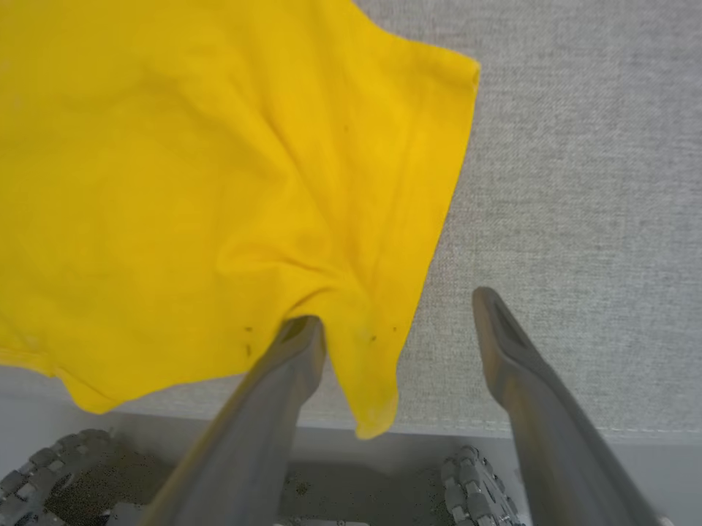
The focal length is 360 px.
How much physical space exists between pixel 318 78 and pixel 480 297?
8.2 cm

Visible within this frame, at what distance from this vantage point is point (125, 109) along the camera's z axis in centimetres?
12.7

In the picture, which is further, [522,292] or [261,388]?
[522,292]

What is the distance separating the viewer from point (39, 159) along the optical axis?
137 mm

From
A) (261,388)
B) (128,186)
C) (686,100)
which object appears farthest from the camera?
(128,186)

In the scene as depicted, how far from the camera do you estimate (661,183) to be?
0.338 ft

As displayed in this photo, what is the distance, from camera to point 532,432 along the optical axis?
0.065 m

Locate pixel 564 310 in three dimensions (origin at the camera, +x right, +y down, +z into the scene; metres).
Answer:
(0.072, 0.016, 0.115)

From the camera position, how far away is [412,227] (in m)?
0.113

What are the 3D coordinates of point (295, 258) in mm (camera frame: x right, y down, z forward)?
(-16, -1, 112)

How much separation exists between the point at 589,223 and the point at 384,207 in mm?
67

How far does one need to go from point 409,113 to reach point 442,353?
0.081m

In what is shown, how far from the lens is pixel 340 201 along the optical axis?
116 mm

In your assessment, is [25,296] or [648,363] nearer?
[648,363]

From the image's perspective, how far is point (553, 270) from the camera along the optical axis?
113 mm

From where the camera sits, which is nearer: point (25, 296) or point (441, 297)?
point (441, 297)

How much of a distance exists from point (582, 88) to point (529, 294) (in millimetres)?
67

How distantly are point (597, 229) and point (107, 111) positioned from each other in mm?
169

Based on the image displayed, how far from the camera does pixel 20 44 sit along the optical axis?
5.05 inches

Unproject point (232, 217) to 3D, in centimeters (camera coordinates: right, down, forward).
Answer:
(-3.8, -1.5, 12.3)

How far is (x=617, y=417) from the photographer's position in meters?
0.116

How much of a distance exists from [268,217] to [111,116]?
0.226 feet

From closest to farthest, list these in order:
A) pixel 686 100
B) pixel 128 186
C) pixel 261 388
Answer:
pixel 261 388, pixel 686 100, pixel 128 186
